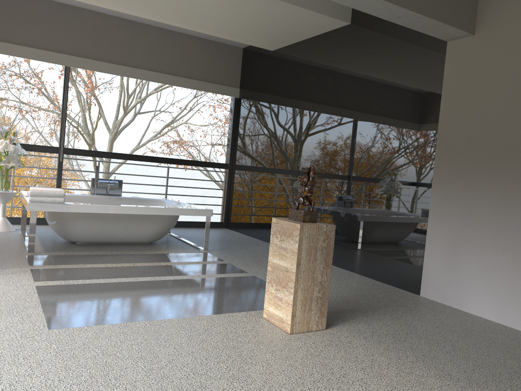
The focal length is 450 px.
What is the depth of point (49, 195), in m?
4.454
